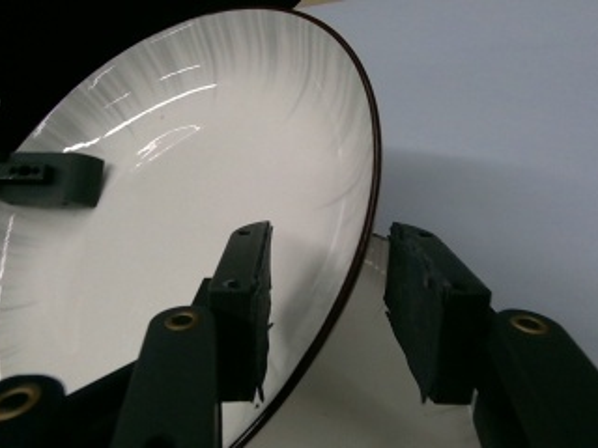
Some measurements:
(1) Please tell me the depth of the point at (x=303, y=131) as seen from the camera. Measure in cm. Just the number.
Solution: 15.2
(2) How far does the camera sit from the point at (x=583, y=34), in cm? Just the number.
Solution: 25.5
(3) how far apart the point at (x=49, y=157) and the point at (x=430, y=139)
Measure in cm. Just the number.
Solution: 20.8
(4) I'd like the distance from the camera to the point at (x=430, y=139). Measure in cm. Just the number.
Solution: 25.4
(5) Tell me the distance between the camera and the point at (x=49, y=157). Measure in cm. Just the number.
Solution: 17.6
